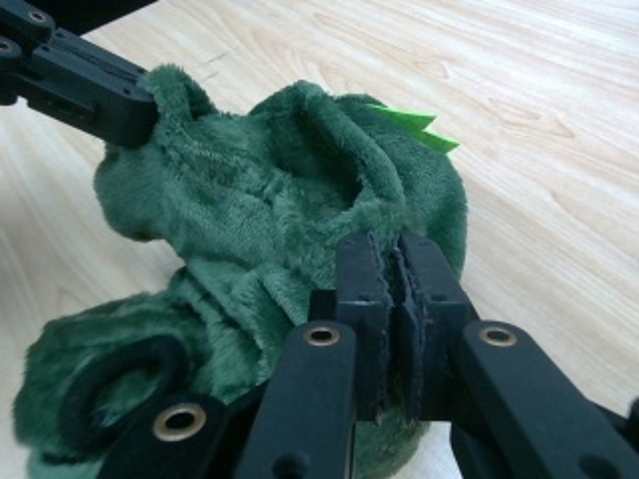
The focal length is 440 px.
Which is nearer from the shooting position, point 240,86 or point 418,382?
point 418,382

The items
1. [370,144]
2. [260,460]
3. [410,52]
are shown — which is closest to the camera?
[260,460]

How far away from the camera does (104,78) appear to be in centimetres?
15.6

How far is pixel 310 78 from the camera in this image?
0.33 metres

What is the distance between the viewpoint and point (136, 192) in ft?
0.58

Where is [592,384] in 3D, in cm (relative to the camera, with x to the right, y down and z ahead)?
(11.3, 6.0, 17.2)

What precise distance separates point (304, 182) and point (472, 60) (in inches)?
9.03

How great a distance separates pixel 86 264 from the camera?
0.834 feet

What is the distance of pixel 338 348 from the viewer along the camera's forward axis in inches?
2.64

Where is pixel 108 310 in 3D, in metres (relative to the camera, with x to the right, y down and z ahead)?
(-0.099, 0.034, 0.211)

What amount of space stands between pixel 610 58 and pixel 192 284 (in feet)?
1.05

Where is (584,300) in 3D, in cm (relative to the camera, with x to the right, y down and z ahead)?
(12.3, 2.8, 19.4)

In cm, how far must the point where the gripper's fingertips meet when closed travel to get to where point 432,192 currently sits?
4.1

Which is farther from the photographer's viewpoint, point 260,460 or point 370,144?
point 370,144

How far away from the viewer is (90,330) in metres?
0.20

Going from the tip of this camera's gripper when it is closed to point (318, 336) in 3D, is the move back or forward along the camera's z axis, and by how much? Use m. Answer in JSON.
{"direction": "back", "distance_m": 0.040}

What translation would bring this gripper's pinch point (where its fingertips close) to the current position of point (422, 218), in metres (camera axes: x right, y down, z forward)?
(0.016, -0.013, 0.019)

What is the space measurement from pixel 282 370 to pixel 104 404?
5.09 inches

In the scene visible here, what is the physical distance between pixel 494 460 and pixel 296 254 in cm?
7.0

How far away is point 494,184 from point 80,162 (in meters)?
0.28

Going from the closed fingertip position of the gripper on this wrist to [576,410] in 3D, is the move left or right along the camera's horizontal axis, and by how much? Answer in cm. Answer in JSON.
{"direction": "right", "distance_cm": 1.7}

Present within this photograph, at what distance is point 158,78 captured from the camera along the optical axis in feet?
0.54

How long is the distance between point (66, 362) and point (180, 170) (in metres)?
0.10

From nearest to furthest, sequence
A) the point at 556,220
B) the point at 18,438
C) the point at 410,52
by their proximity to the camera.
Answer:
the point at 18,438
the point at 556,220
the point at 410,52

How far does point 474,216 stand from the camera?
0.762 ft

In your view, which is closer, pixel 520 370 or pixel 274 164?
pixel 520 370

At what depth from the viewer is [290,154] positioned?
0.17 meters
